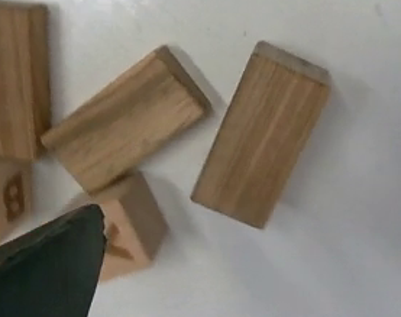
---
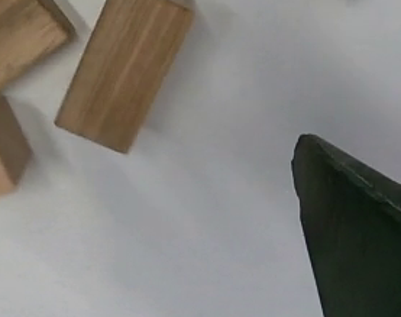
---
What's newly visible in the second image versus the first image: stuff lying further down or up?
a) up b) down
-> b
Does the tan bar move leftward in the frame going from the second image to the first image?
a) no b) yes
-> a
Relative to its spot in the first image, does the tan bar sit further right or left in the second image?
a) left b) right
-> a
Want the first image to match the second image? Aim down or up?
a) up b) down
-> b
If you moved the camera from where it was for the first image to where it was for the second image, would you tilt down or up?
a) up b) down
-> b
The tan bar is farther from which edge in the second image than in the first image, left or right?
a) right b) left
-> a
